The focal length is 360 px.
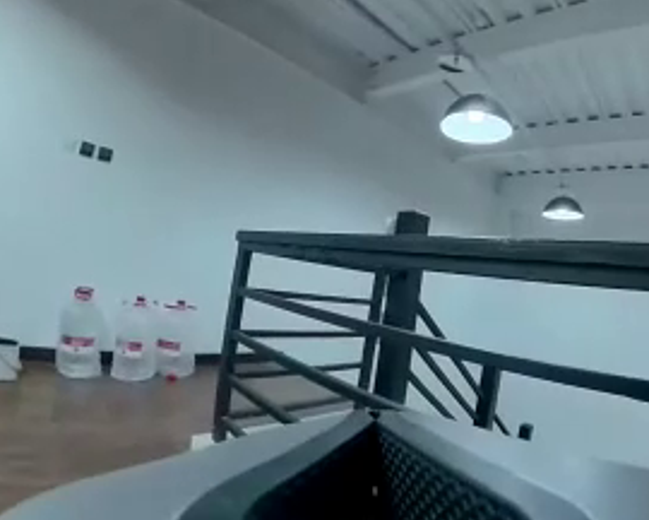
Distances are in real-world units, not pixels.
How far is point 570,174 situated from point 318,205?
4.554 m

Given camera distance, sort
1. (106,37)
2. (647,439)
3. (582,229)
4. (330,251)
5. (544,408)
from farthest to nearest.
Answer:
(582,229) > (544,408) > (647,439) > (106,37) > (330,251)

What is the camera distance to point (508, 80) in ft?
10.718

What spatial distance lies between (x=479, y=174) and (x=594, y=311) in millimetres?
2800

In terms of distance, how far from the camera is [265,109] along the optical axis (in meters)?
2.919

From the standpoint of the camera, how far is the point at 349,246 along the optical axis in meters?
0.948

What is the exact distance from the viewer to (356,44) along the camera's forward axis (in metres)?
3.211

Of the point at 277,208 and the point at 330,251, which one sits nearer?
the point at 330,251

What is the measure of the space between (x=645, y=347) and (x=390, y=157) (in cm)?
417.8

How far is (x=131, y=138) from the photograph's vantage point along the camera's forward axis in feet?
7.457

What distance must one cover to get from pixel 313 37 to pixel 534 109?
273.1 centimetres

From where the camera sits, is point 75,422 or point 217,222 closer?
point 75,422

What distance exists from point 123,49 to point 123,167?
823mm

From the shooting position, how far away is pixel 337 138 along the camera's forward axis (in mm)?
3460

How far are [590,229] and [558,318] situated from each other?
5.105ft

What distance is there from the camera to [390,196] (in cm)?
402.8

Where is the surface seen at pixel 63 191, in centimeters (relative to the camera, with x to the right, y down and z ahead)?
(-164.8, -41.1, 203.4)

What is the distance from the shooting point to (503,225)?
5925 mm

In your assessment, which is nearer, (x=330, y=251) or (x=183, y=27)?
(x=330, y=251)

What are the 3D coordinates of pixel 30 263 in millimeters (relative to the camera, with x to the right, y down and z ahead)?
(-1808, 38, 1936)

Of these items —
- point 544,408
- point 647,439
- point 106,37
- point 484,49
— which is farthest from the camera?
point 544,408

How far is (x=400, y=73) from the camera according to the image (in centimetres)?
324.6

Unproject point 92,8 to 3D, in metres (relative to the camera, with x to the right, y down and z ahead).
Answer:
(-1.604, -1.648, 1.934)
